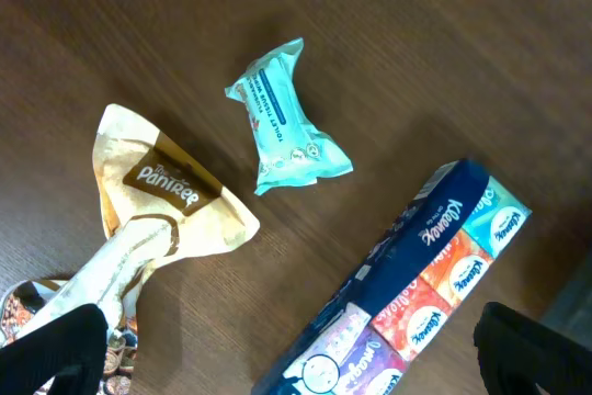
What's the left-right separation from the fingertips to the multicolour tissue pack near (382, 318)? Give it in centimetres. 5.8 centimetres to the right, more or less.
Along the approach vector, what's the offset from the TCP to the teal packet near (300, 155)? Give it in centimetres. About 19.9 centimetres, forward only.
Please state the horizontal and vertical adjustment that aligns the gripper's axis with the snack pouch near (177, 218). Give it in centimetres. The alignment correction needed for the snack pouch near (177, 218) in the gripper's own frame is 9.7 centimetres to the left and 6.1 centimetres down.
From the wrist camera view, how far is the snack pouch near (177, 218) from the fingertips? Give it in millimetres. 201 millimetres, roughly.
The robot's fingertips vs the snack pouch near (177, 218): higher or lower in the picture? The robot's fingertips are lower in the picture.
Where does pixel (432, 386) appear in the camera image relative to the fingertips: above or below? Pixel (432, 386) appears below the fingertips in the camera image.
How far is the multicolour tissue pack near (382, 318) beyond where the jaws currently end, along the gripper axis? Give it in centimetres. 13.0 centimetres from the fingertips.
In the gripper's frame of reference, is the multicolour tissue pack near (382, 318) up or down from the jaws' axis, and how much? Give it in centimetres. It's 12.7 centimetres down.
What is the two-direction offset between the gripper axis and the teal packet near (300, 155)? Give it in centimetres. Move 0.3 centimetres to the left and 2.2 centimetres down.
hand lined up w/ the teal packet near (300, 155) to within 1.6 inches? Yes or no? yes
